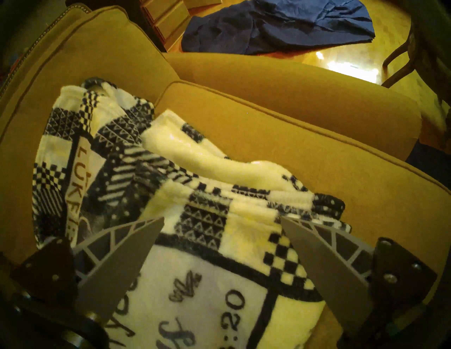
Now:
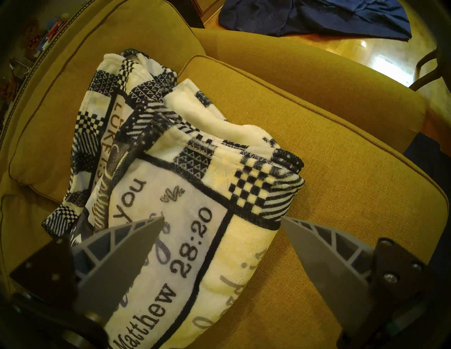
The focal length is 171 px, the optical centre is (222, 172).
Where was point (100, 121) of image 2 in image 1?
[61, 173]
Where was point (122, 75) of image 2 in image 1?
[84, 112]
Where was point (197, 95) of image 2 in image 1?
[183, 129]
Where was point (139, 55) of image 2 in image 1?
[104, 85]
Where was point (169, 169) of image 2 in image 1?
[171, 246]
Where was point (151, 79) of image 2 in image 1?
[123, 115]
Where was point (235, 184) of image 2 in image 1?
[273, 253]
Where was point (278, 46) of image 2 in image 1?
[262, 66]
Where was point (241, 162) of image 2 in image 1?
[276, 221]
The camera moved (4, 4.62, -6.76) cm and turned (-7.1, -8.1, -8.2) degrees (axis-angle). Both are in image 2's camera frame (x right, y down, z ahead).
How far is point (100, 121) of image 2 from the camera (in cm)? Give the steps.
Same point in image 1: (61, 173)
Lens distortion: too large to triangulate
Depth ≈ 35.0 cm
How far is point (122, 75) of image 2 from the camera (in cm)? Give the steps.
Same point in image 1: (84, 112)
Lens distortion: too large to triangulate
Depth ≈ 32.4 cm
